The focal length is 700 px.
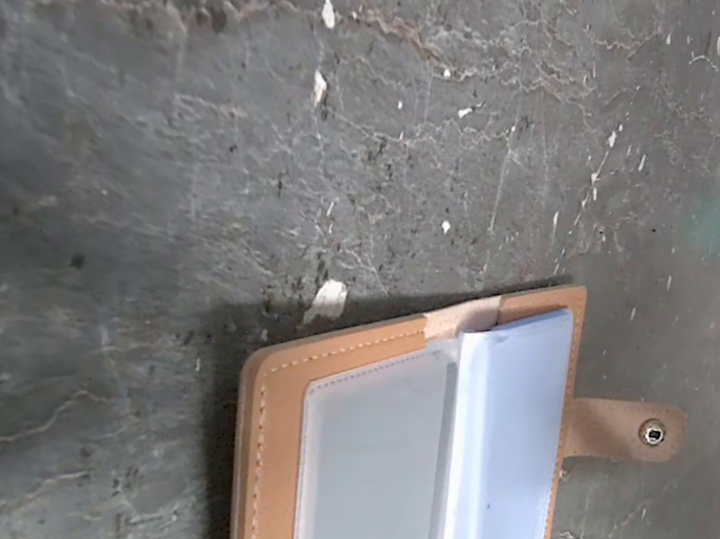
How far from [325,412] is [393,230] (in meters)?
0.045

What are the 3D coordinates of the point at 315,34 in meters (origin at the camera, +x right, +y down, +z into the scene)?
(-0.008, -0.039, 0.133)

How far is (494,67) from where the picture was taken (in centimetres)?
18.5

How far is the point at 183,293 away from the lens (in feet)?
0.377

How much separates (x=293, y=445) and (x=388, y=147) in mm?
63

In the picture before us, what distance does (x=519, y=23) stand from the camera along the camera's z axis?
0.193 meters

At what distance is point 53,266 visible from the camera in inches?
3.82

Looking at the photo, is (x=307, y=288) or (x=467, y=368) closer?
(x=307, y=288)

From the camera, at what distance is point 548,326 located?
21.3cm

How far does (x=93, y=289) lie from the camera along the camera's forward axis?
0.102m

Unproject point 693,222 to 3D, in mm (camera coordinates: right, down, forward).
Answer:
(169, -20, 367)

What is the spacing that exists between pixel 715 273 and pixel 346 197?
35.4cm

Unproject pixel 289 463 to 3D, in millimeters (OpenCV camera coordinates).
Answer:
(-13, 34, 127)

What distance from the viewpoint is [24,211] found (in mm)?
93

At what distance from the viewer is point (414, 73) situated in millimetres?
159

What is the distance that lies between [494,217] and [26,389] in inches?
5.24

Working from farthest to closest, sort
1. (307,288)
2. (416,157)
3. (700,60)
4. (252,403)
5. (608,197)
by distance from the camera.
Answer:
(700,60) > (608,197) > (416,157) > (307,288) > (252,403)

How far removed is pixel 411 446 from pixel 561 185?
10.4cm

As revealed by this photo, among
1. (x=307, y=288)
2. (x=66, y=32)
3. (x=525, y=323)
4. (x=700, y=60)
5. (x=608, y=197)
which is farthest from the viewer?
(x=700, y=60)

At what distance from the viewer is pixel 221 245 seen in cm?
12.0

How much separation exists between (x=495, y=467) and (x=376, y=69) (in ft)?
0.348

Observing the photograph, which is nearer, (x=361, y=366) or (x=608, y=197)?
(x=361, y=366)

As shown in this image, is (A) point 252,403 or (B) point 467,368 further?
(B) point 467,368
